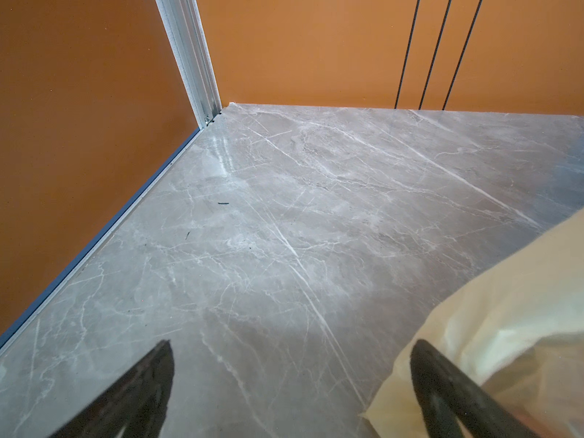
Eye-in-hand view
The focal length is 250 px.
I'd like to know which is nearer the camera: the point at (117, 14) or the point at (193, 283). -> the point at (193, 283)
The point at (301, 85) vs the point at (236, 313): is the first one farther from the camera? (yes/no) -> yes
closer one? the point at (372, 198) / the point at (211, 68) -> the point at (372, 198)
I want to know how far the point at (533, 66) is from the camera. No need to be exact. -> 331 millimeters
